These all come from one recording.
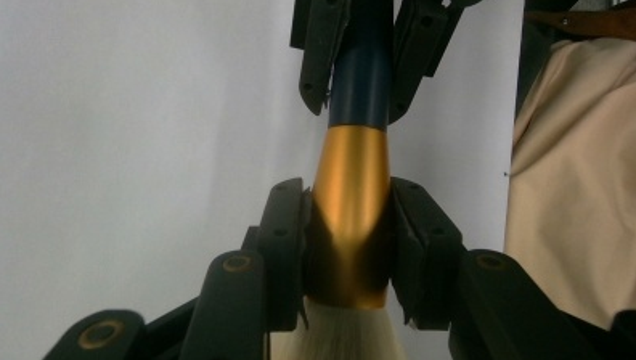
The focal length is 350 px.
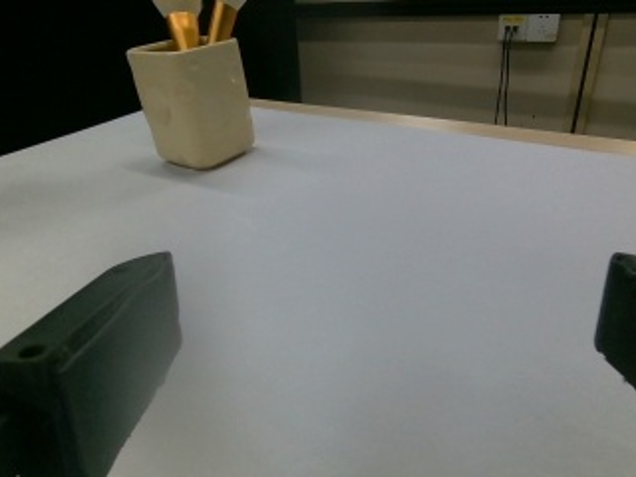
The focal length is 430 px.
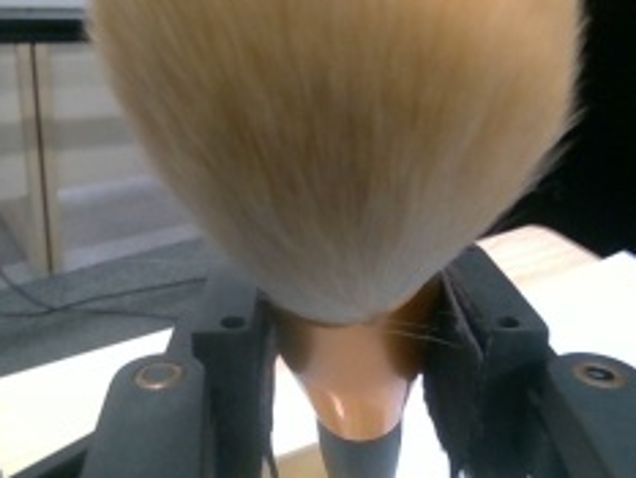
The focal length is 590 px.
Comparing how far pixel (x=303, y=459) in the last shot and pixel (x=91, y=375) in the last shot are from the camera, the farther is pixel (x=91, y=375) in the last shot.
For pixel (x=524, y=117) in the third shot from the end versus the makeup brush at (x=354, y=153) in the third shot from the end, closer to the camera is the makeup brush at (x=354, y=153) in the third shot from the end.
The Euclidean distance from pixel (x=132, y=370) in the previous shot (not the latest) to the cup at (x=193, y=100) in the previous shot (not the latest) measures 352 mm.
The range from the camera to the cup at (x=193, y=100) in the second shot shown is 385 mm.
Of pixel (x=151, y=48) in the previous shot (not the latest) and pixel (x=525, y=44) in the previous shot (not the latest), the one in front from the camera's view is pixel (x=151, y=48) in the previous shot (not the latest).
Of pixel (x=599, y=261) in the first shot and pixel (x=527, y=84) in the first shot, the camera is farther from pixel (x=527, y=84) in the first shot.
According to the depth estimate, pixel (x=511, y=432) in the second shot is 161 mm from the camera.
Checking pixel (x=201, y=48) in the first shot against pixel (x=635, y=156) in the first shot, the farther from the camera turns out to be pixel (x=635, y=156) in the first shot.
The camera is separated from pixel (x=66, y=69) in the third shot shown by 1269 mm.
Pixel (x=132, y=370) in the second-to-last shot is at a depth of 73 mm.
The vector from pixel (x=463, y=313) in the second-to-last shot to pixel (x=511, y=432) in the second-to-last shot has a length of 69 mm.
